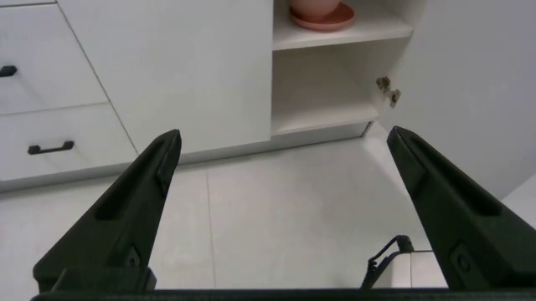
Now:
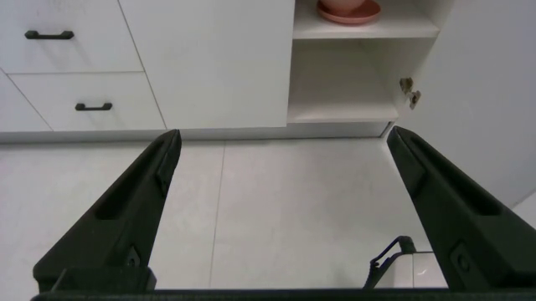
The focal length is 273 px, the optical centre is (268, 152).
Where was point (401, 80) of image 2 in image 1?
[378, 80]
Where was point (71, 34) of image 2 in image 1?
[13, 69]
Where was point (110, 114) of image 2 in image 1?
[73, 152]
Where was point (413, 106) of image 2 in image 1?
[393, 105]
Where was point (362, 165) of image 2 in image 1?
[350, 168]
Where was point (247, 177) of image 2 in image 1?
[236, 199]
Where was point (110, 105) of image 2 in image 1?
[71, 144]
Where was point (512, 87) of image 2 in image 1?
[495, 82]
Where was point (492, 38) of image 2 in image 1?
[469, 35]
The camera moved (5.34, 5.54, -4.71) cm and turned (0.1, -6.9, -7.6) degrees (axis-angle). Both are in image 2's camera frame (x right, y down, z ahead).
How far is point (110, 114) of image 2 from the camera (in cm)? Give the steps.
Same point in image 1: (73, 152)
Lens distortion: small
With the camera's turn undone = (73, 152) rotated by (-0.1, 6.9, 7.6) degrees = (120, 131)
Parallax in y = 131 - 114 = 17 px
Pixels from centre = 131 - 152 = -21 px
Depth = (focal length * move down - pixels from centre * move ahead) / parallax = (273 * 5.54 - (-21) * (-4.71)) / 17 = (1512.42 - 98.91) / 17 = 1413.51 / 17 = 83.1 cm
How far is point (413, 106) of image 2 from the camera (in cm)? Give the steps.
Same point in image 1: (393, 105)
Lens distortion: small
With the camera's turn undone = (393, 105) rotated by (-0.1, 6.9, 7.6) degrees = (441, 123)
Parallax in x = 441 - 413 = 28 px
Pixels from centre = 441 - 268 = 173 px
Depth = (focal length * move right - pixels from centre * move ahead) / parallax = (273 * 5.34 - 173 * (-4.71)) / 28 = (1457.82 - (-814.83)) / 28 = 2272.65 / 28 = 81.2 cm
